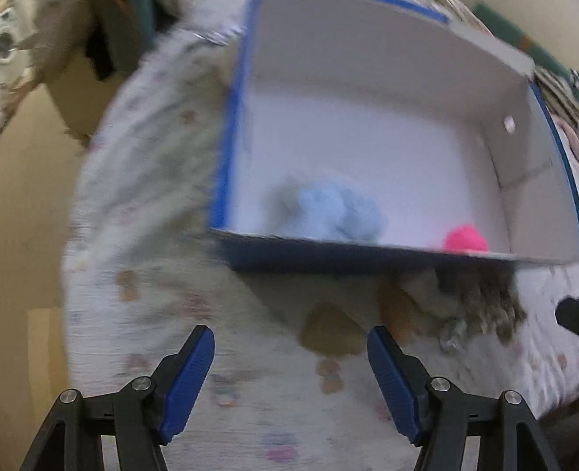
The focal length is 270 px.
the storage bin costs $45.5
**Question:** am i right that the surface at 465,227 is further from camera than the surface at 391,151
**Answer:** no

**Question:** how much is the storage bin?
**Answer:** the storage bin costs $45.5.

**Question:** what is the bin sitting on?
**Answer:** a pale patterned cloth

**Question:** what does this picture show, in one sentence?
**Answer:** a gripper's view of a white and blue bin on a patterned cloth, with a couple of colorful things inside and some small brownish objects in front.

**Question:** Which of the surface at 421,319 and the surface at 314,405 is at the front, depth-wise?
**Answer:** the surface at 314,405

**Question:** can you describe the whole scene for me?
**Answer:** a white bin with blue edges sits on a pale, patterned cloth, with a light blue bunched-up item and a bright pink item inside it. a few tan, brown and whitish objects lie on the cloth in front of the bin. dark gripper fingers with screws reach in from the bottom of the view, and there's a tan surface off to the left.

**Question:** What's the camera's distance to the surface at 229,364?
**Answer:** 177 mm

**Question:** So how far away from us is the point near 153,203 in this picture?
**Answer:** 225 mm

